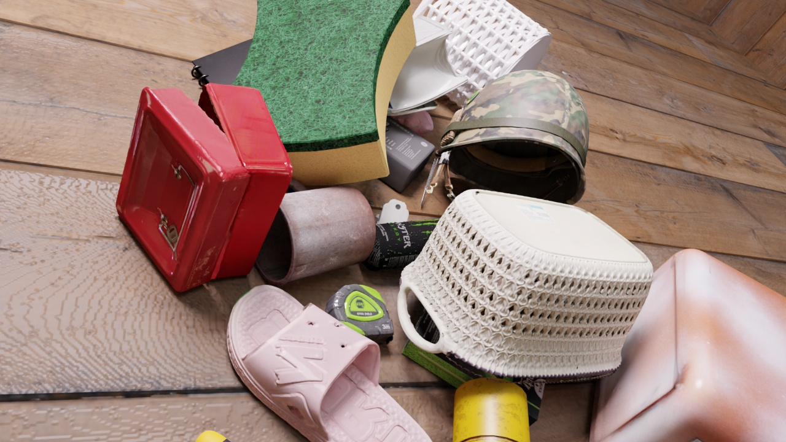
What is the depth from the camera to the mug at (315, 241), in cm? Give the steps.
Edges: (264, 239), (375, 238)
Real span parallel to the image plane ≈ 11.6 cm
Apparent span = √((375 - 264)² + (239 - 238)²) = 111 px
Focal length ≈ 560 px
Distance from the camera = focal length × real span / apparent span = 560 × 11.6 / 111 = 58.5 cm
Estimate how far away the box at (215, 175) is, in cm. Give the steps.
Edges: (207, 84), (206, 283)
Real span parallel to the image plane ≈ 18.7 cm
Apparent span = √((207 - 206)² + (283 - 84)²) = 199 px
Distance from the camera = focal length × real span / apparent span = 560 × 18.7 / 199 = 52.6 cm
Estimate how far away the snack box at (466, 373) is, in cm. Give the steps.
Edges: (408, 341), (537, 419)
Real span parallel to the image plane ≈ 16.0 cm
Apparent span = √((537 - 408)² + (419 - 341)²) = 151 px
Distance from the camera = focal length × real span / apparent span = 560 × 16.0 / 151 = 59.3 cm
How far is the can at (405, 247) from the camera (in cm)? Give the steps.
Edges: (363, 264), (438, 220)
Real span parallel to the image plane ≈ 10.1 cm
Apparent span = √((438 - 363)² + (264 - 220)²) = 87 px
Distance from the camera = focal length × real span / apparent span = 560 × 10.1 / 87 = 65.0 cm
